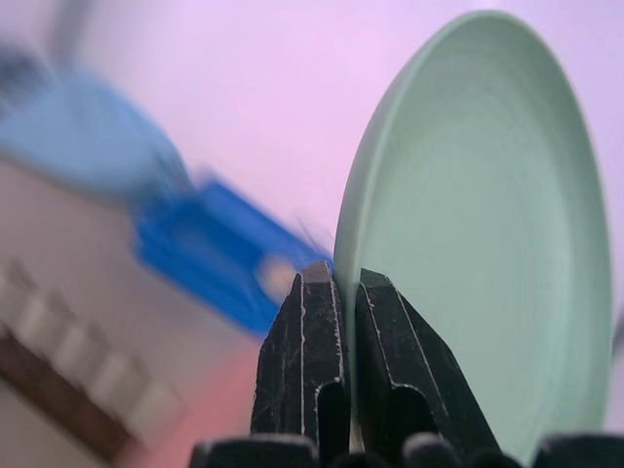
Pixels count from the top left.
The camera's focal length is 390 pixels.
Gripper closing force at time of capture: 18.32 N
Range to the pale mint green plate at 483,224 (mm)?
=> 152 millimetres.
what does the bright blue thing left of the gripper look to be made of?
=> plastic, by the look
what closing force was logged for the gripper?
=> The logged closing force was 18.32 N.
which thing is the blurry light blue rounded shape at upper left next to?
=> a darker blue tray
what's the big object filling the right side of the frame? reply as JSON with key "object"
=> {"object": "plate"}
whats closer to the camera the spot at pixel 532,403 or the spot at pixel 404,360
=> The spot at pixel 404,360.
